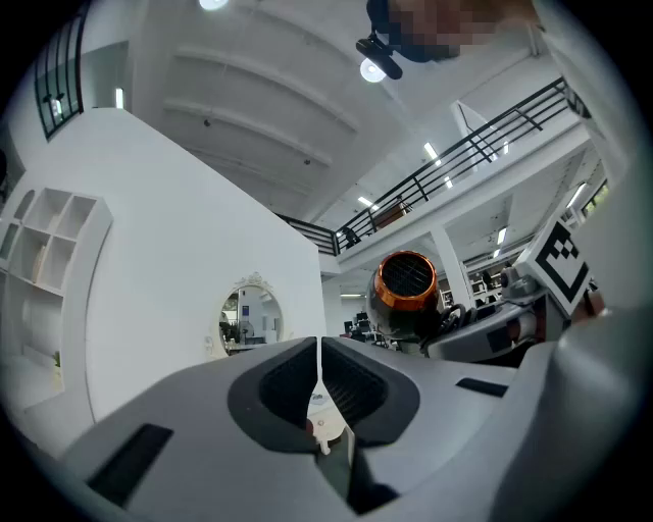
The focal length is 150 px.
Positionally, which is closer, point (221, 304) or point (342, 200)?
point (221, 304)

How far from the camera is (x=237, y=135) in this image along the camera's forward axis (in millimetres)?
3281

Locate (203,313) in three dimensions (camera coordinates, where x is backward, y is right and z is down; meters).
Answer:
(-0.789, -0.744, 0.325)

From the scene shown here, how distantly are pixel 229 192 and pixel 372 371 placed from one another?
165.4 centimetres

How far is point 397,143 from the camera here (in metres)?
3.534

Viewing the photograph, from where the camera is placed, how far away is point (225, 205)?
1.172m

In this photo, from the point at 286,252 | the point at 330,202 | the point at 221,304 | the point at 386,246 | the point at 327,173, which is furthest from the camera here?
the point at 330,202

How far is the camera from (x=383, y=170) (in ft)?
14.497

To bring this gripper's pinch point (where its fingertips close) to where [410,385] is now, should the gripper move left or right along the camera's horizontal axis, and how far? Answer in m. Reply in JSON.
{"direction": "right", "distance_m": 0.026}

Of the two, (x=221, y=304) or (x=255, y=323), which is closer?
(x=221, y=304)

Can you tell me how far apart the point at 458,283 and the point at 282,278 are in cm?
229.7

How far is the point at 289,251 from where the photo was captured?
4.663 feet

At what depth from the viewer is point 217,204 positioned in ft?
3.689

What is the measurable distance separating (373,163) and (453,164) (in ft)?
7.481

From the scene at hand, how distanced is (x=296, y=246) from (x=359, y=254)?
2480 mm

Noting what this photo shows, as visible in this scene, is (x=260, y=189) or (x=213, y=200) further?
(x=260, y=189)

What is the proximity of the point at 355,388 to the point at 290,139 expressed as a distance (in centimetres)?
519.9

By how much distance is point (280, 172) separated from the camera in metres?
4.532

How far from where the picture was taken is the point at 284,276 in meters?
1.277

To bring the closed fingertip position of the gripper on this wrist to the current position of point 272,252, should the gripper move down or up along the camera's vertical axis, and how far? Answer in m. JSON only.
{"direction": "up", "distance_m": 0.134}

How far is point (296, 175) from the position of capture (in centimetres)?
470.1

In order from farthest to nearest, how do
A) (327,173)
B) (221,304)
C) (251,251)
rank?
(327,173) > (251,251) > (221,304)

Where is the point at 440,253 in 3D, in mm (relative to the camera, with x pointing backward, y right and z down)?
(-2020, 1794, -125)

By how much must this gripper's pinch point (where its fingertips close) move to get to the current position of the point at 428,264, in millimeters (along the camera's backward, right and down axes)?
(-21, 93, -50)

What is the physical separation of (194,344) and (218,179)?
141.1 centimetres

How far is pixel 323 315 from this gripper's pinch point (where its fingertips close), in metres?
1.372

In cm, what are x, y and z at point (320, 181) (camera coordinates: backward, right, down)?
(-486.9, -7.4, -270.8)
